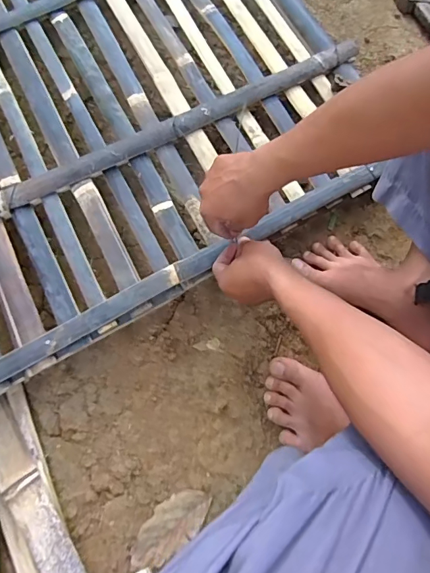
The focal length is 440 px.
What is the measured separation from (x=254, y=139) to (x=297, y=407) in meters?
0.41

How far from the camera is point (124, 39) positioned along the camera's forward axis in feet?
2.50

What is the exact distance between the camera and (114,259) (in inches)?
26.13

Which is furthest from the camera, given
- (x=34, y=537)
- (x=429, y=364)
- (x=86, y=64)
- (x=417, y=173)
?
(x=86, y=64)

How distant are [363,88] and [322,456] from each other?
29.2 centimetres

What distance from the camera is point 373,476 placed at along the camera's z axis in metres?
0.33

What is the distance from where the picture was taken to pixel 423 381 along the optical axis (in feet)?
1.07

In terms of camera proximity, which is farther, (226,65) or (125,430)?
(226,65)

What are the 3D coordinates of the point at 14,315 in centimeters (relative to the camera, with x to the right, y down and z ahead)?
(-28.5, 2.8, 66.8)

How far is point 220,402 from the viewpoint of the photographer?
0.67 m

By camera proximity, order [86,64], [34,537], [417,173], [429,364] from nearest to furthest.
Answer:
1. [429,364]
2. [417,173]
3. [34,537]
4. [86,64]

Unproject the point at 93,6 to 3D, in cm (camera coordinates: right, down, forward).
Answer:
(-22.8, -53.1, 74.6)

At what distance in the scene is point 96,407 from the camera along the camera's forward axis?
689 mm

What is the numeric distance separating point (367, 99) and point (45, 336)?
521 mm

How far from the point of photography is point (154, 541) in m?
0.66

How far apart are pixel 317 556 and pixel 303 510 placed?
2.5cm

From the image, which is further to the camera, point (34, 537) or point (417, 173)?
point (34, 537)

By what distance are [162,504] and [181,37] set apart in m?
0.75

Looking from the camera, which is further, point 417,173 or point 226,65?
point 226,65

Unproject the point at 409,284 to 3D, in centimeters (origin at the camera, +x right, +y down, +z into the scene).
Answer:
(24.2, -1.1, 53.5)

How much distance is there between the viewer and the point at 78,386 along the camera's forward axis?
697 millimetres

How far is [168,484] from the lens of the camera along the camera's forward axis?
0.67 m

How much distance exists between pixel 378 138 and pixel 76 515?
62.4 centimetres
